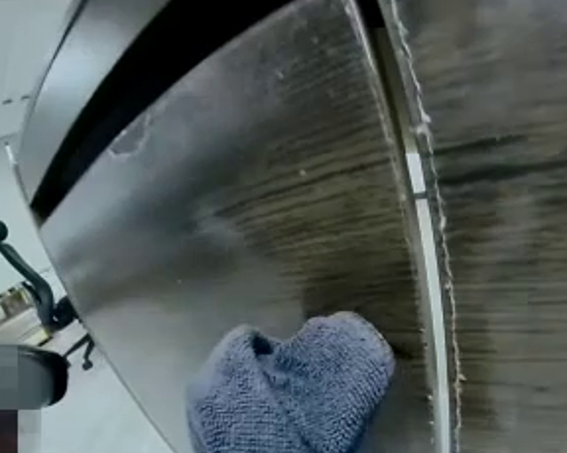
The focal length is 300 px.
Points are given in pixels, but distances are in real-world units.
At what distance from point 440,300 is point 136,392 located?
0.353m

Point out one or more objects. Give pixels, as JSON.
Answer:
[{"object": "blue cloth", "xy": [288, 410]}]

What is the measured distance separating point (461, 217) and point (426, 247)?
1.5 centimetres

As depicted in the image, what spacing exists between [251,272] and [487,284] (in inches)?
3.82

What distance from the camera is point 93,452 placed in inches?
32.01

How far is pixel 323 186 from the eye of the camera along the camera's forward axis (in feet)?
0.344

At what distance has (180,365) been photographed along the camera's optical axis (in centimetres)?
20.8

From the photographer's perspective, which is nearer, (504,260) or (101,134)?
(504,260)

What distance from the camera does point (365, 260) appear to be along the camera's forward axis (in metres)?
0.104

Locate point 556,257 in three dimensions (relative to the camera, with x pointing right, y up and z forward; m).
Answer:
(0.078, -0.004, 0.067)

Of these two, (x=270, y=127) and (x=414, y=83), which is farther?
(x=270, y=127)

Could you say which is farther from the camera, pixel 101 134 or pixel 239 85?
pixel 101 134

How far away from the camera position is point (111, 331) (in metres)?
0.267

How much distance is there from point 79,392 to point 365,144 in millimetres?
1883

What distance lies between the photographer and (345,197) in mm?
102

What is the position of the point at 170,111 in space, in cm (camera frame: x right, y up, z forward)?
(-5.0, 5.3, 13.4)

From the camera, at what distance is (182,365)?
20.6 cm

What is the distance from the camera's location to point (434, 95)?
7.8 cm
